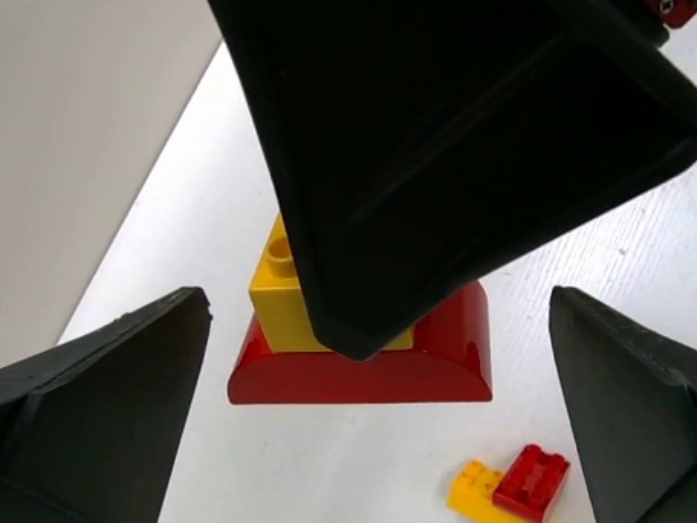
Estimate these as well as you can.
- If the robot picked up the red lego at (526, 493), would it need to carry it left or right to reach the yellow lego brick at (275, 295)?
= left
- Considering only the image's vertical axis, to reach the yellow lego brick at (275, 295), which way does the red lego at (526, 493) need to move?
= up
- If the gripper moves 40 mm forward, will its fingertips undershoot the red lego at (526, 493)?
= no
